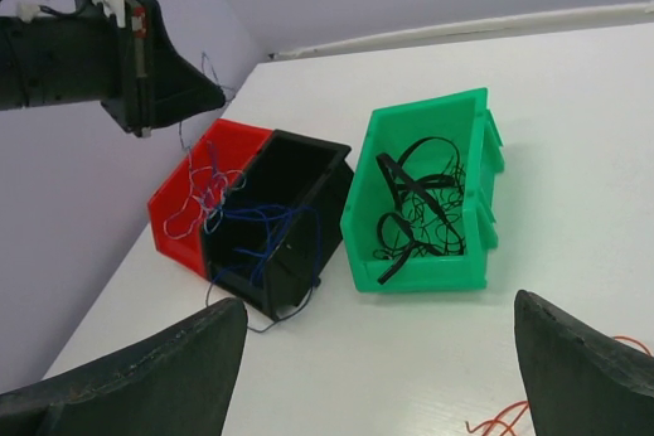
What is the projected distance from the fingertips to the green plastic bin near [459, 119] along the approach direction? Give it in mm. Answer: ~314 mm.
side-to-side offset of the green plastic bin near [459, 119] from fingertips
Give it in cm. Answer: 6.7 cm to the right.
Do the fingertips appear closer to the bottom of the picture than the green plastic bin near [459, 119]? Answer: Yes.
